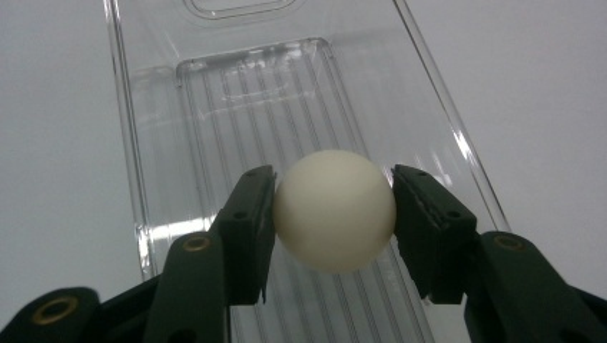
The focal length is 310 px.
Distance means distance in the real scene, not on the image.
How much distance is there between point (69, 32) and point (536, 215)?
28.5 centimetres

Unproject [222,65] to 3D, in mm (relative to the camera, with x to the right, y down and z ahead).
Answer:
(-47, -62, 180)

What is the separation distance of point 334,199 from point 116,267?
0.401ft

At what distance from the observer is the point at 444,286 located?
0.075m

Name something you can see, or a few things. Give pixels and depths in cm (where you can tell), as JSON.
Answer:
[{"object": "white ball", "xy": [334, 210], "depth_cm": 8.5}, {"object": "long clear plastic bin", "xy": [251, 92]}]

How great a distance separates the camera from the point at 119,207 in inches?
6.12

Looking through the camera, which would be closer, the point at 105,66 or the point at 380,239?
the point at 380,239

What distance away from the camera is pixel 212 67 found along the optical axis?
0.179m

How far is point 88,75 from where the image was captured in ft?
0.570

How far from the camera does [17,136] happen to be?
162 millimetres

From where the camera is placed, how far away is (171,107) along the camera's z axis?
0.561 feet

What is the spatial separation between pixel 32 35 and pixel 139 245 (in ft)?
0.460

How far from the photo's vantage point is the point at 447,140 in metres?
0.178

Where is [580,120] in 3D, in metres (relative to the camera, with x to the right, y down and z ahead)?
(0.170, -0.031, 0.189)

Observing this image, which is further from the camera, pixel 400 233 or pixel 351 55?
pixel 351 55

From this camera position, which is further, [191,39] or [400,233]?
[191,39]

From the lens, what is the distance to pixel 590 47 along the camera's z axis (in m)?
0.205

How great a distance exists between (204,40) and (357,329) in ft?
0.582
